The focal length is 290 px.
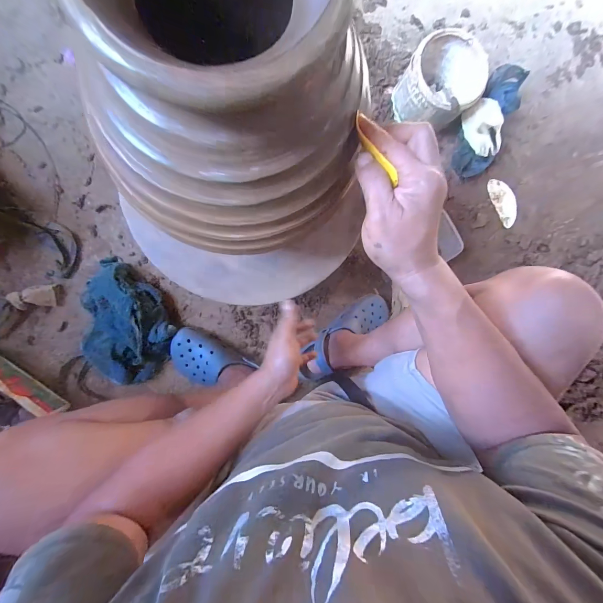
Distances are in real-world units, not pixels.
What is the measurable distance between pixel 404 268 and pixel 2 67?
99.2 centimetres

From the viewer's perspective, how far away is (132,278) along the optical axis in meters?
0.67

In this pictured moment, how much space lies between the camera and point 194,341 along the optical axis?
672 millimetres

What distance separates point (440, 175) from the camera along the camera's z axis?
23.9 cm

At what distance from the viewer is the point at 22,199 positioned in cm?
67.2

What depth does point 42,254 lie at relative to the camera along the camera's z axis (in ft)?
2.21

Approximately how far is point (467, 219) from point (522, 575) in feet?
2.67

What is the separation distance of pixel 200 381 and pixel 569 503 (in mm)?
627

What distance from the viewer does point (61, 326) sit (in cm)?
69.5

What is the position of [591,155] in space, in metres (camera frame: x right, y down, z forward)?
(0.817, -0.412, 0.829)

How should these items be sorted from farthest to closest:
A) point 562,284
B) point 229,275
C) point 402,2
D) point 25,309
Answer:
1. point 402,2
2. point 25,309
3. point 229,275
4. point 562,284

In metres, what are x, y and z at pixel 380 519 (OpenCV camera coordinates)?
(0.058, 0.158, 0.213)

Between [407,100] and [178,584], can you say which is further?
[407,100]

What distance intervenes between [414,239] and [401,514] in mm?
212

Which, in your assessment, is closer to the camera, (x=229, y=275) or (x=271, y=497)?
(x=271, y=497)

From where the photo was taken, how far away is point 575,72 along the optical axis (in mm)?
851

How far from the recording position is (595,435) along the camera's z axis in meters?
0.79

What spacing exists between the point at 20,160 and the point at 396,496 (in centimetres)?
96.8

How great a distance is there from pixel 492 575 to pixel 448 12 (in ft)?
3.79

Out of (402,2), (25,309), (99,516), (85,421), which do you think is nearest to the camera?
(99,516)

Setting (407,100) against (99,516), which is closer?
(99,516)

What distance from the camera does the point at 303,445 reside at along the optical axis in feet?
1.03

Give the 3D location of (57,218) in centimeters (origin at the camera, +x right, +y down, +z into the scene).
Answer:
(-56.7, -19.3, 68.3)
